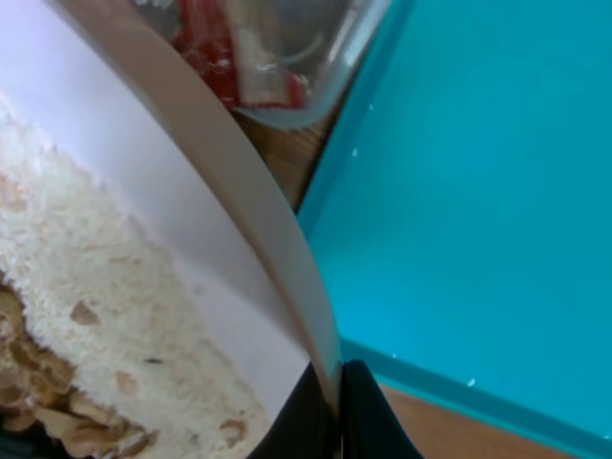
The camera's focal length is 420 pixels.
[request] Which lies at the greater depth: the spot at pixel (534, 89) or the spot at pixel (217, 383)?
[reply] spot at pixel (534, 89)
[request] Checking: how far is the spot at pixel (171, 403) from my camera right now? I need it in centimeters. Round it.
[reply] 14
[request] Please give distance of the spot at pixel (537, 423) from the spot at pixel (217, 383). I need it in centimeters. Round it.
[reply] 30
